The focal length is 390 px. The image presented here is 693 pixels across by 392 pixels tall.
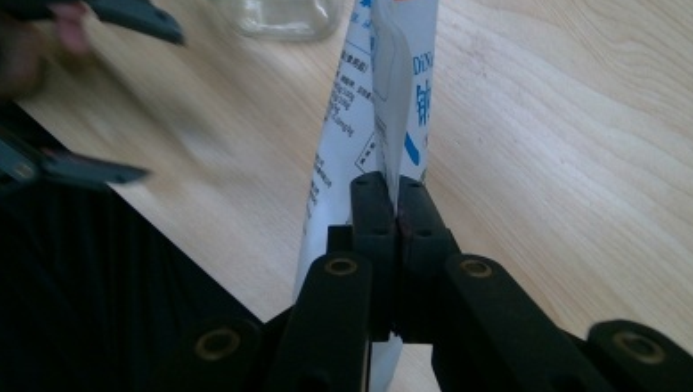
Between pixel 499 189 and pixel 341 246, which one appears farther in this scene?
pixel 499 189

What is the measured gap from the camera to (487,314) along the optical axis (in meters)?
0.060

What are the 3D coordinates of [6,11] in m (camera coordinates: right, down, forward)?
(-0.160, -0.087, 0.183)

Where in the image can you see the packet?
(380,93)

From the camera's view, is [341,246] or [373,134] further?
[373,134]

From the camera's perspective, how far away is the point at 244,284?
254mm

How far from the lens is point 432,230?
0.266 ft

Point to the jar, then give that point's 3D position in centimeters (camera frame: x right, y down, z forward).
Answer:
(273, 9), at (-4.6, -11.8, 24.4)

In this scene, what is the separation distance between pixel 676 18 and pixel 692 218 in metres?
0.127

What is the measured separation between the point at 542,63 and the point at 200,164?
0.228m

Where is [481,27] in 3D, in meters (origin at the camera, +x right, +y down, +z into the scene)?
(0.085, -0.106, 0.241)

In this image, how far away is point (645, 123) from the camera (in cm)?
24.2

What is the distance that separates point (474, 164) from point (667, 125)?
0.410ft

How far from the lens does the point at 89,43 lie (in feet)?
0.815

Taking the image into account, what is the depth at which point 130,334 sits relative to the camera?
298mm

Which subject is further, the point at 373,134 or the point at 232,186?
the point at 232,186

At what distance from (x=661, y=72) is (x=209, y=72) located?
287mm

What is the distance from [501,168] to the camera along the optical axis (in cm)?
24.6

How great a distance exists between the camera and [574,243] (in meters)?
0.247
